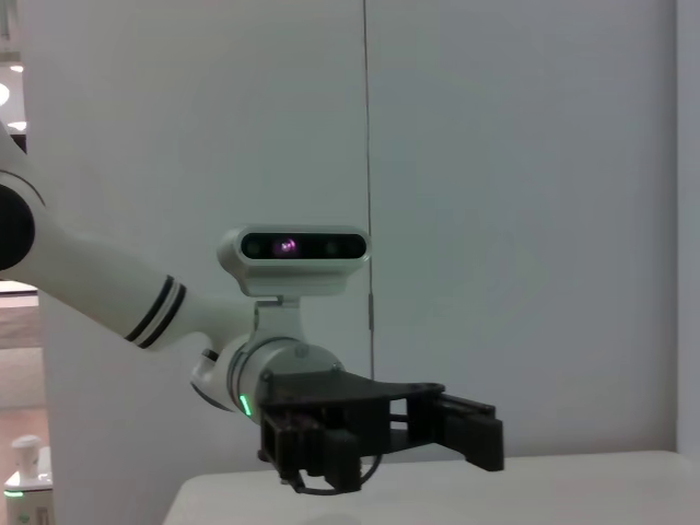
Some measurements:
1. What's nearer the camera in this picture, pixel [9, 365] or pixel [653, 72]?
pixel [653, 72]
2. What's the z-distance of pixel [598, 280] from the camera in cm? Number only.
79.4
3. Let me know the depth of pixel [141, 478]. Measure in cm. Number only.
79.0
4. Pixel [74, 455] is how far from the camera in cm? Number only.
78.6
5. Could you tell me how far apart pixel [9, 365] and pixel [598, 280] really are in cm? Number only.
423.2
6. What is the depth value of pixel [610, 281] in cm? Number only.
79.5
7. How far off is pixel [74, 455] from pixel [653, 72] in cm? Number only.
80.8
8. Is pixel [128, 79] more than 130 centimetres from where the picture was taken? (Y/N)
N
